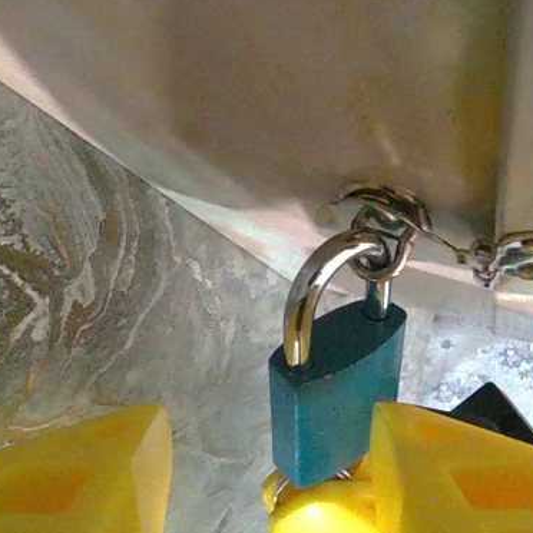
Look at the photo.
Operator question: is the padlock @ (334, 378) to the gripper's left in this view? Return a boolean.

False

